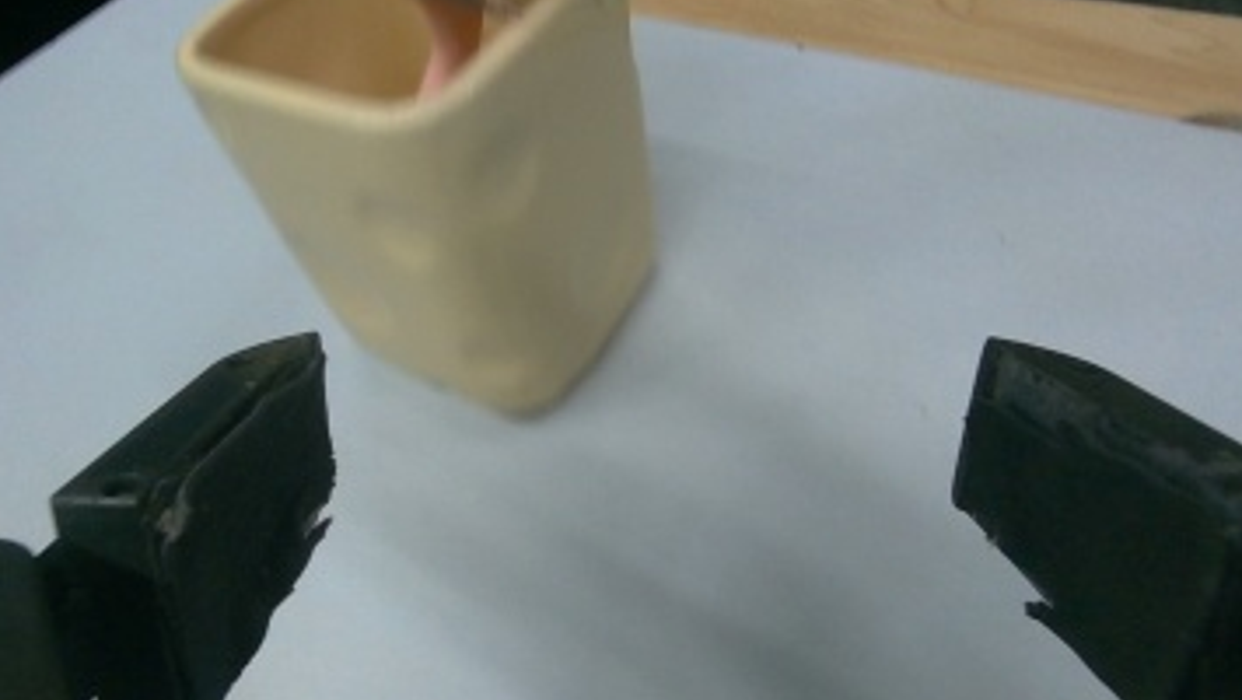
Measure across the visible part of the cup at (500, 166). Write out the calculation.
Actual span ≈ 10.0 cm
Opposite edges: (239, 166), (645, 166)
Span in the image = 645 - 239 = 406 px
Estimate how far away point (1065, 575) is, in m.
0.08
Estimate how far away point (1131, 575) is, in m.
0.07
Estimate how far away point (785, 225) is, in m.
0.25
